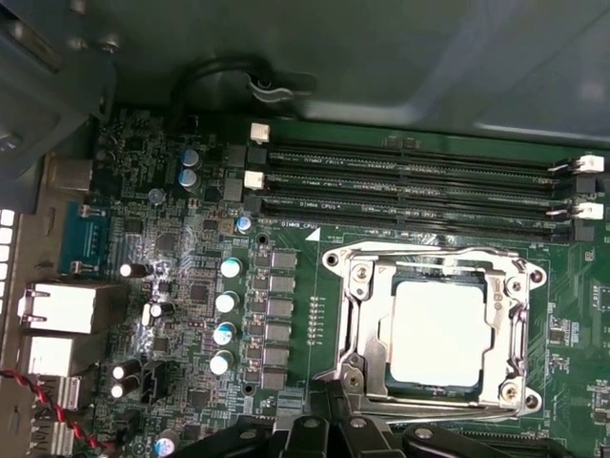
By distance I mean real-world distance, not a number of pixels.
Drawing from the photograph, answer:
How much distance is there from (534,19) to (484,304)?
111mm

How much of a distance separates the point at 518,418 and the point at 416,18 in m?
0.17

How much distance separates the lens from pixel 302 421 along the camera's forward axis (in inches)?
4.29

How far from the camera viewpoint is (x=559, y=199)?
16.8 cm

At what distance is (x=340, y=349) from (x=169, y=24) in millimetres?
138

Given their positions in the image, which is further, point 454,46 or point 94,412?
point 94,412

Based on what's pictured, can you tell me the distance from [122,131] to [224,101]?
1.99 inches

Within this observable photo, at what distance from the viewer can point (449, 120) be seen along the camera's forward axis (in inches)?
6.58

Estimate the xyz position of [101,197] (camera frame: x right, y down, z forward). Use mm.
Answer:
(-90, -16, 166)

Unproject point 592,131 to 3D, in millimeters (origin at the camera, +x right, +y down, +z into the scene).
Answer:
(127, -45, 164)

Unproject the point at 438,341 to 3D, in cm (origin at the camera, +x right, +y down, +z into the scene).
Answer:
(5.7, 4.6, 16.1)

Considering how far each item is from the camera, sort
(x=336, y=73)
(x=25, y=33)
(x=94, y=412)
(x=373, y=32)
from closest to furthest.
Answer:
(x=25, y=33), (x=373, y=32), (x=336, y=73), (x=94, y=412)

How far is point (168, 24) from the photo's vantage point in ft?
0.38

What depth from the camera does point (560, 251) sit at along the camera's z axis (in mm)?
173

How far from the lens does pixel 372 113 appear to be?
170 millimetres

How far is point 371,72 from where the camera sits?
5.38 inches

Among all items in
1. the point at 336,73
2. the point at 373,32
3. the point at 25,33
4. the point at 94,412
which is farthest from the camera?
the point at 94,412

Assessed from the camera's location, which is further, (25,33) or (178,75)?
(178,75)

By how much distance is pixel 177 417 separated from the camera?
164 mm

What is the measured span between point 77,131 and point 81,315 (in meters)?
0.08

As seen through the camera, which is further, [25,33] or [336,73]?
[336,73]

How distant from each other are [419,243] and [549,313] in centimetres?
6.8

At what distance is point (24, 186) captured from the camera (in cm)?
13.4
